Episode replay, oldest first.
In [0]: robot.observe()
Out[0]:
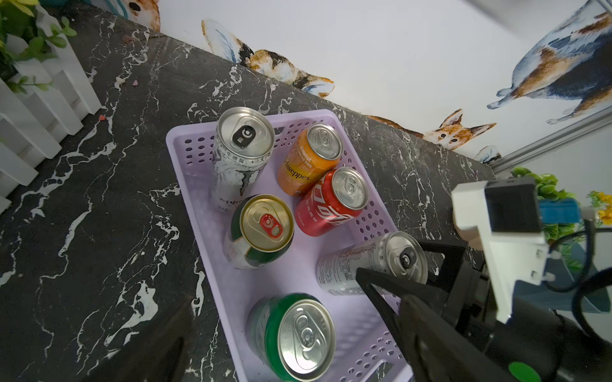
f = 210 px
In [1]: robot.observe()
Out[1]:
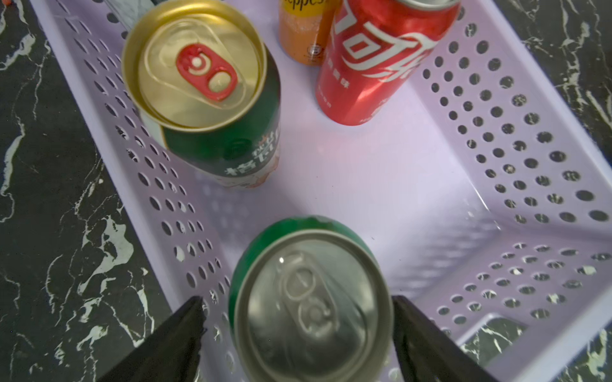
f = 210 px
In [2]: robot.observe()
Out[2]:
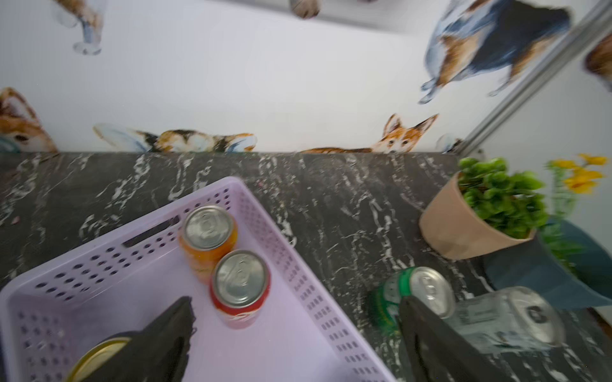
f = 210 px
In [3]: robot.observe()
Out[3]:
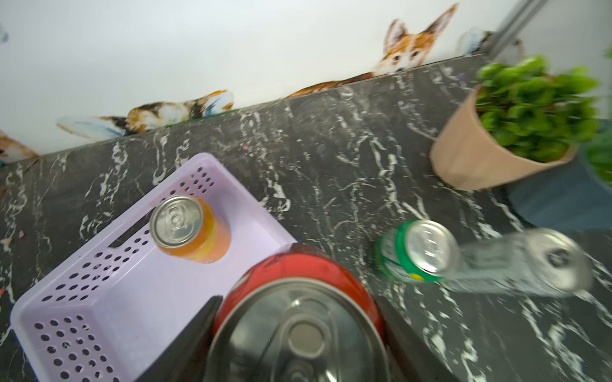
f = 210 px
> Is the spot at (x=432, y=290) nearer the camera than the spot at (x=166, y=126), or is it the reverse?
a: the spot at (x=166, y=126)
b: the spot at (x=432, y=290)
b
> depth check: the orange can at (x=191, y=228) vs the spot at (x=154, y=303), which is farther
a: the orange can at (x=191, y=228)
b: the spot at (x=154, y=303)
b
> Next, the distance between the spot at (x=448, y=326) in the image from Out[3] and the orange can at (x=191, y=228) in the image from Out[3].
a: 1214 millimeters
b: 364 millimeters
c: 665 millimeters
b
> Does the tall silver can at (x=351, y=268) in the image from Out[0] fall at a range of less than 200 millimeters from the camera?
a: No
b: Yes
a
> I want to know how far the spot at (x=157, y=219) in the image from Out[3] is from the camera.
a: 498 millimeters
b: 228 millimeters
b
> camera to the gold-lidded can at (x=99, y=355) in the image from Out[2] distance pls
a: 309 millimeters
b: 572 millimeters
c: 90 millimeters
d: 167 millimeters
d
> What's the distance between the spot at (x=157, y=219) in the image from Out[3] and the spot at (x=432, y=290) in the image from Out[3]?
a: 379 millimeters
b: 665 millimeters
a
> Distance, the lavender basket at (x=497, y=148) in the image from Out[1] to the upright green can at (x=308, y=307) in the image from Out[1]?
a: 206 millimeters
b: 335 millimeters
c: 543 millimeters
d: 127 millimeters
a
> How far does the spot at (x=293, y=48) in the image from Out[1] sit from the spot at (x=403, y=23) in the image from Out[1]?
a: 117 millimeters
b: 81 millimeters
a
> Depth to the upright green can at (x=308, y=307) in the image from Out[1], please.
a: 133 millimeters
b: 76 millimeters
b
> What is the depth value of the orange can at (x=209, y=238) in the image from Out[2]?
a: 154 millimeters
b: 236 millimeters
b
